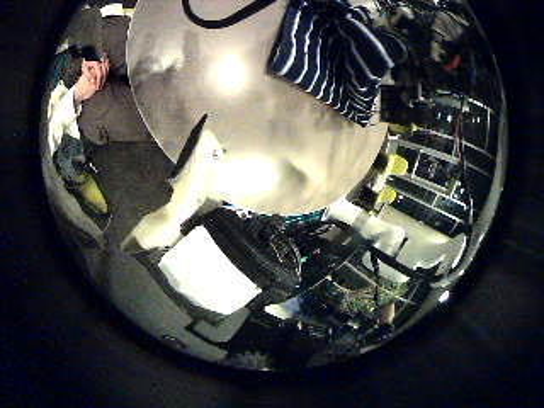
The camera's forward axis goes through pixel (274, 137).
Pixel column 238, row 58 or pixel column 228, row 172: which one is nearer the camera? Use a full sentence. Depth-wise, of pixel column 238, row 58 and pixel column 228, row 172, the nearer is pixel column 238, row 58.
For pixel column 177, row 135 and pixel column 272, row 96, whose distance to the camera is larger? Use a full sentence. Between pixel column 177, row 135 and pixel column 272, row 96, the object deeper in the scene is pixel column 272, row 96.
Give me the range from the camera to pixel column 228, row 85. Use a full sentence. The camera sees pixel column 228, row 85 at a depth of 5.5 in.
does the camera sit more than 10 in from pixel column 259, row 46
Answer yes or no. no
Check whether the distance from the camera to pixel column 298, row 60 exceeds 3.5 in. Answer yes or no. yes
